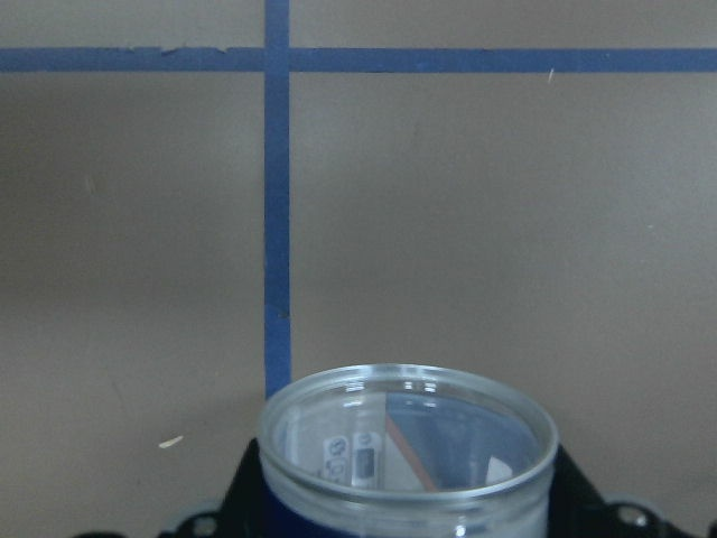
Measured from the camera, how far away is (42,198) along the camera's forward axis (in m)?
0.20

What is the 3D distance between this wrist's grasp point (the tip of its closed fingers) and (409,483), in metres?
0.03

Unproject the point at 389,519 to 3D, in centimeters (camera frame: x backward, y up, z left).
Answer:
(-12.6, -6.0, -0.7)

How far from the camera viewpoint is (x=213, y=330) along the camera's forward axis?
0.659 ft

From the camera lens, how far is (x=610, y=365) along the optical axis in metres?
0.20

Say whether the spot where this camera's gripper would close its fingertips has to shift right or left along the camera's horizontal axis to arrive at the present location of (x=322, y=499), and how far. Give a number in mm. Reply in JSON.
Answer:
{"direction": "left", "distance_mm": 22}

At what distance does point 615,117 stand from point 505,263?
0.243 feet

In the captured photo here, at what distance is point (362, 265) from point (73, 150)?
121 millimetres

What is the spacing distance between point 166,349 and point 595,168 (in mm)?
182

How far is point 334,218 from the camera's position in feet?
0.67

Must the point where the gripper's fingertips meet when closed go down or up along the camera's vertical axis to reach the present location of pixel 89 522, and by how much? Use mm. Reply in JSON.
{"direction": "down", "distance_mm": 38}

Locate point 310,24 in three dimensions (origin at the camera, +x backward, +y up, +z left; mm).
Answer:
(-207, 98, 20)

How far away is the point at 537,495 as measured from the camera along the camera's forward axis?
0.15 m

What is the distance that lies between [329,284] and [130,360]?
8.2 centimetres

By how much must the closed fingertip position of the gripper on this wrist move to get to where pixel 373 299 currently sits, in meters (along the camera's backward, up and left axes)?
(-0.042, 0.046, 0.007)

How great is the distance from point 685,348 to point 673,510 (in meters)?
0.06

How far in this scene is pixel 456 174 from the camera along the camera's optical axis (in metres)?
0.20

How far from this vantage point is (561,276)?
0.671ft

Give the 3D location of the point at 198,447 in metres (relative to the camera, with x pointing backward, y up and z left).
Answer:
(-0.199, -0.068, 0.062)

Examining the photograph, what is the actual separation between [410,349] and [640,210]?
0.11m

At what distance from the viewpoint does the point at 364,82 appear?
0.21 m

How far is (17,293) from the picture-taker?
0.656 ft
